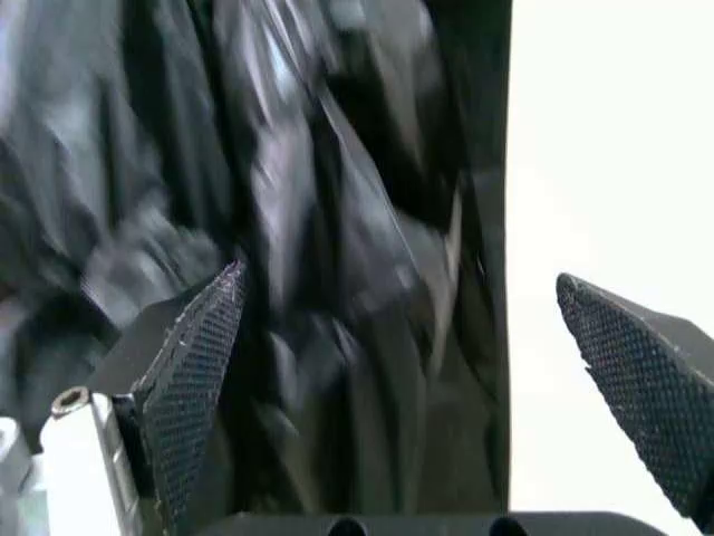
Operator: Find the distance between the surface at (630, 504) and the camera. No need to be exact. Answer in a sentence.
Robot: The image puts the surface at (630, 504) at a depth of 30 cm.
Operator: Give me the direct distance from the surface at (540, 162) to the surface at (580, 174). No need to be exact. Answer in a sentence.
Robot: The Euclidean distance from the surface at (540, 162) to the surface at (580, 174) measures 3 cm.
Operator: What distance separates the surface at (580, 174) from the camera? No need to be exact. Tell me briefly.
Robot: The scene depth at the surface at (580, 174) is 25 cm.
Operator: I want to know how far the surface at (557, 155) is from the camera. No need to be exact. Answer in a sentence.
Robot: The distance from the camera to the surface at (557, 155) is 25 cm.
